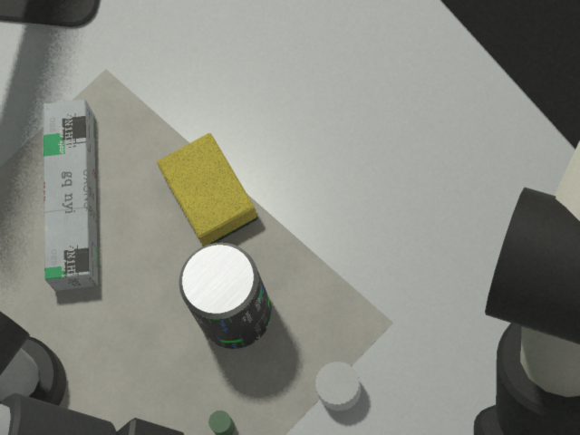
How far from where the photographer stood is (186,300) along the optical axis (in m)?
1.183

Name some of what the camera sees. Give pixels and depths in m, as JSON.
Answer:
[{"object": "cap", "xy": [338, 386], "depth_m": 1.220}, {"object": "box", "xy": [70, 196], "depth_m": 1.314}]

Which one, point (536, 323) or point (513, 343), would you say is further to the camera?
point (513, 343)

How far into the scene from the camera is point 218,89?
1.383 m

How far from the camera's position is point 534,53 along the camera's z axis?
2.260 m

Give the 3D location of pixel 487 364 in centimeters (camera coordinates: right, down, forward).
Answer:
(19.0, 14.2, 124.1)

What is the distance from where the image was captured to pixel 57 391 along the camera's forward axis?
1.253 m

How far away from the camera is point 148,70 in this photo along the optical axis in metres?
1.401

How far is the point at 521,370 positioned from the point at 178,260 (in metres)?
0.692

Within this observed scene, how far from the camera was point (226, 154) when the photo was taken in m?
1.354

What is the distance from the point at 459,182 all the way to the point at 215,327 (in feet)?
0.980

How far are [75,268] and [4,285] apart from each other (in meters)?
0.092

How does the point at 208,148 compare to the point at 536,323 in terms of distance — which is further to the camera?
the point at 208,148

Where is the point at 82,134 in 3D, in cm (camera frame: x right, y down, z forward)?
(-21.5, -8.6, 133.8)

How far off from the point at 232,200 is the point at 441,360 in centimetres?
26.1

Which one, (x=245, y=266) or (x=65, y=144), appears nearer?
(x=245, y=266)

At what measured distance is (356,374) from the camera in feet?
4.010

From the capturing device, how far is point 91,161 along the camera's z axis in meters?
1.351
